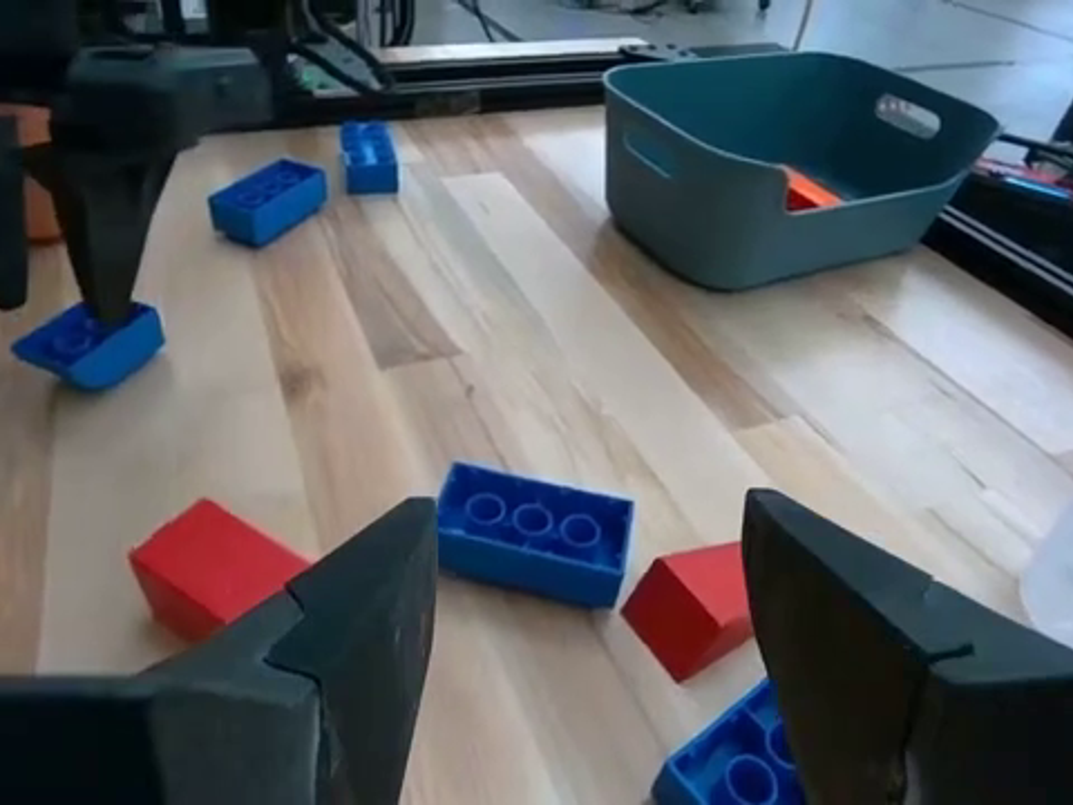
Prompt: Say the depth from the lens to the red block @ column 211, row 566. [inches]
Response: 8.2 inches or so.

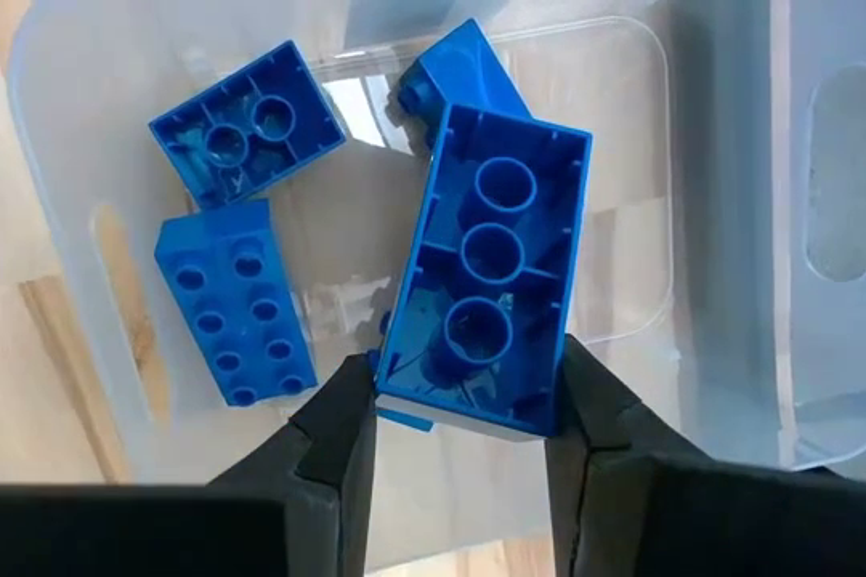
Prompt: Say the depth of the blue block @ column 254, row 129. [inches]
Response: 5.9 inches or so.

